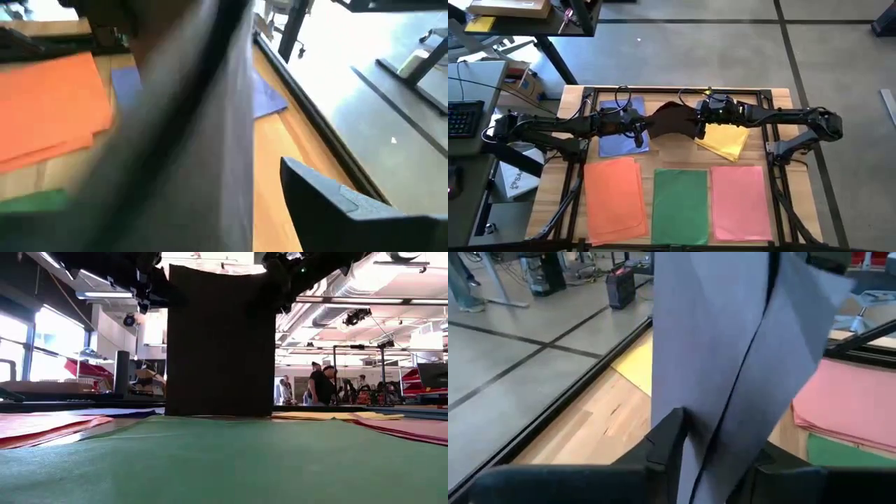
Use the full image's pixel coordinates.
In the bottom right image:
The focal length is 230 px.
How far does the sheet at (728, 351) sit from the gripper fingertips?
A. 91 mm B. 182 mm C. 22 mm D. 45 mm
D
